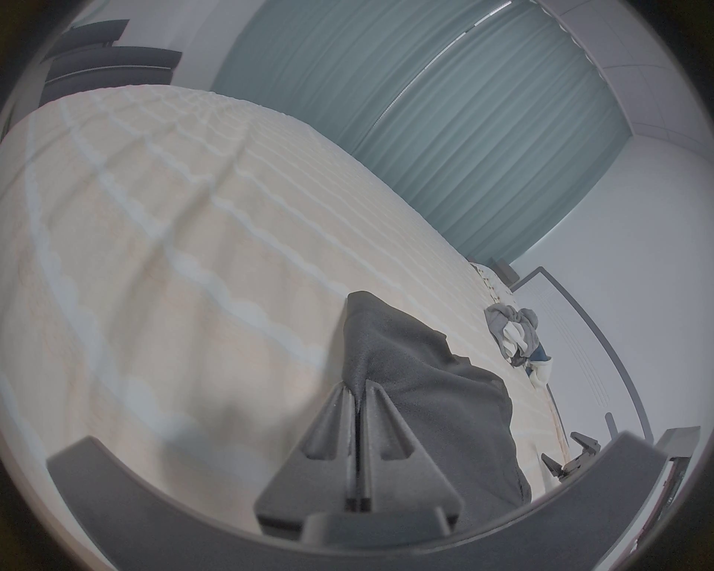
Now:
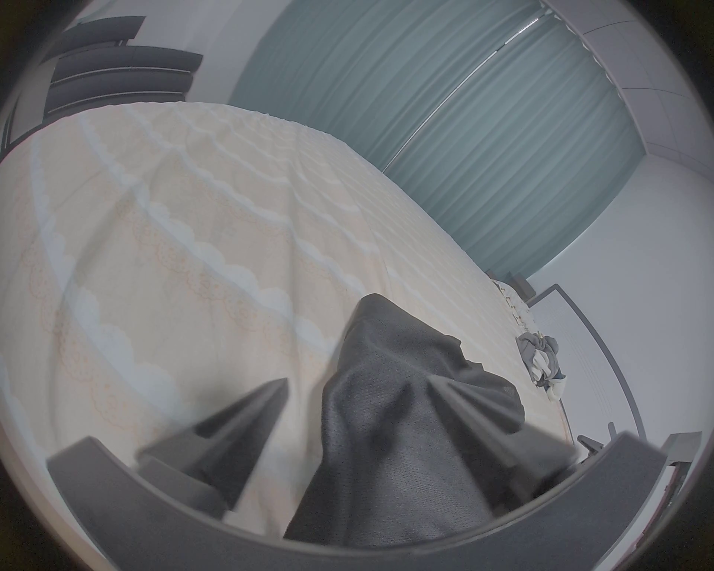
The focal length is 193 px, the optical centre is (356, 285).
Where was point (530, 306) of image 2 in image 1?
[513, 290]
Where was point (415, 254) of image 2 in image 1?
[318, 184]
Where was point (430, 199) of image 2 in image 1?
[402, 180]
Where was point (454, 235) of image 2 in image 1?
[429, 217]
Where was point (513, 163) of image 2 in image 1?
[488, 142]
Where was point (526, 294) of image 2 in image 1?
[509, 278]
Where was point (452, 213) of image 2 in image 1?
[426, 194]
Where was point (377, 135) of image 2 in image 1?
[347, 118]
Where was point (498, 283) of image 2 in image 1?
[476, 266]
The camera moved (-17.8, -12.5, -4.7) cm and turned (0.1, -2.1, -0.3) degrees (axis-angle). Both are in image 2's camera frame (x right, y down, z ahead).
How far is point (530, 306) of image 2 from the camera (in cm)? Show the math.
Same point in image 1: (513, 290)
Lens distortion: too large to triangulate
Depth: about 132.1 cm
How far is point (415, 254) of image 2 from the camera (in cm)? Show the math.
Same point in image 1: (318, 184)
Lens distortion: too large to triangulate
Depth: about 38.0 cm
